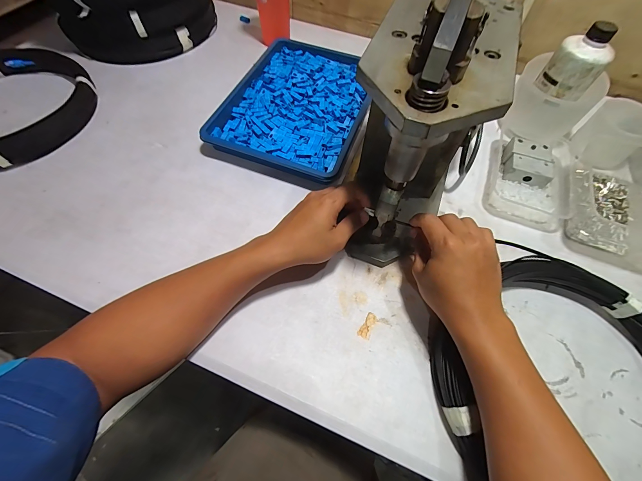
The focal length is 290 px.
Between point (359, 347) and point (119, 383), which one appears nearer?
point (119, 383)

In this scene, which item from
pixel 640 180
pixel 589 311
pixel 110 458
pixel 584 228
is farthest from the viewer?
pixel 110 458

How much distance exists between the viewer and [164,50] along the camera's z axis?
60.0cm

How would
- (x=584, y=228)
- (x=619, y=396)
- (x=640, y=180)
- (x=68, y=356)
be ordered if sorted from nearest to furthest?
1. (x=68, y=356)
2. (x=619, y=396)
3. (x=584, y=228)
4. (x=640, y=180)

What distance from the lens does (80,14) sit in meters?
0.52

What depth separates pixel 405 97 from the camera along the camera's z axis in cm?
23.9

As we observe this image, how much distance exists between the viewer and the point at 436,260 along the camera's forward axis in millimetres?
303

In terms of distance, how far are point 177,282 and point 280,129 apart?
0.32 metres

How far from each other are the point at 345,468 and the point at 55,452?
1.133 feet

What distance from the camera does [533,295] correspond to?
389mm

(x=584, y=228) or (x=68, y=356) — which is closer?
(x=68, y=356)

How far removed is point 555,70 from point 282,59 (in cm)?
46.9

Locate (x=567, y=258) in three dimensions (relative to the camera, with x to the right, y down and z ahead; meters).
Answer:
(0.356, 0.026, 0.416)

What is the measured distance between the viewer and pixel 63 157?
1.569ft

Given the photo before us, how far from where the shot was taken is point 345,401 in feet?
1.04

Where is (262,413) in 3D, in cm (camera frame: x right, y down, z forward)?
(-8.8, 26.2, 43.6)

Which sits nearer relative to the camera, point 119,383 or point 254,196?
point 119,383

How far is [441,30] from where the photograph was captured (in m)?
0.21

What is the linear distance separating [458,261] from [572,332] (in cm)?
21.6

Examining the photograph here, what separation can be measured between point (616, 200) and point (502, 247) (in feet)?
0.66

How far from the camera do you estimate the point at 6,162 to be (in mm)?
441

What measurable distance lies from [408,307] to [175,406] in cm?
92.1

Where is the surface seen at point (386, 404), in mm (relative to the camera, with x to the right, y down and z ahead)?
(73, 182, 318)
